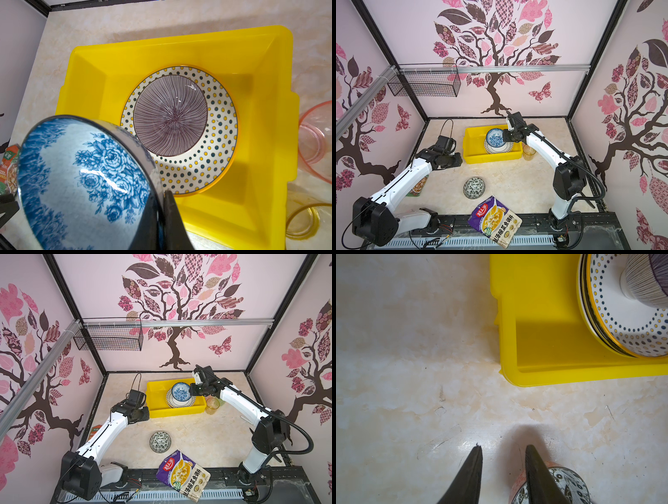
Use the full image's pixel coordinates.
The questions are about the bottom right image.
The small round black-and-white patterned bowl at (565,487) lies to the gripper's right.
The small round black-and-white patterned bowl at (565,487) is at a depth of 216mm.
